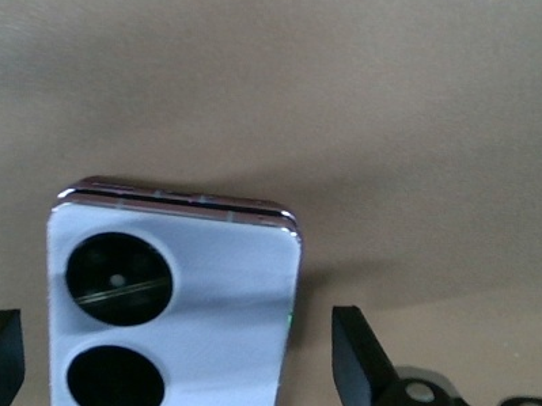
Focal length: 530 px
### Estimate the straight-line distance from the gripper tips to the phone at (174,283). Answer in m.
0.016 m, roughly.

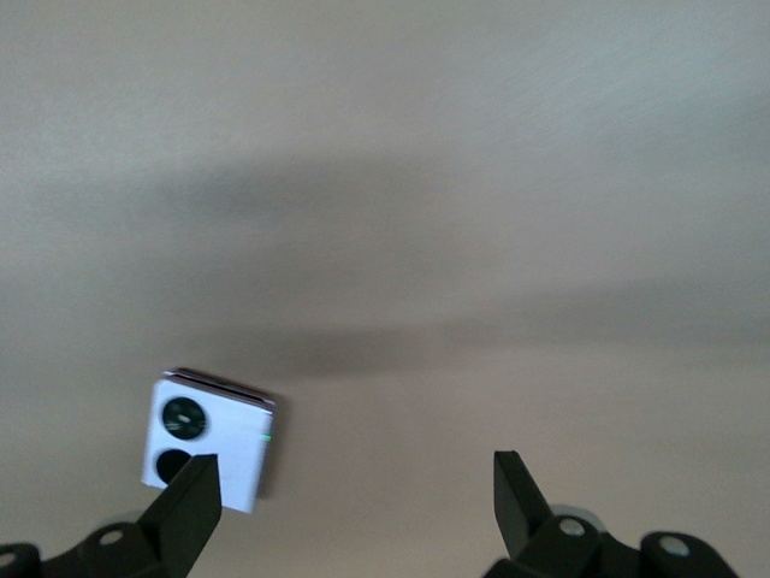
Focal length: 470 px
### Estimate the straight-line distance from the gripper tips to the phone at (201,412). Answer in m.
0.169 m, roughly.

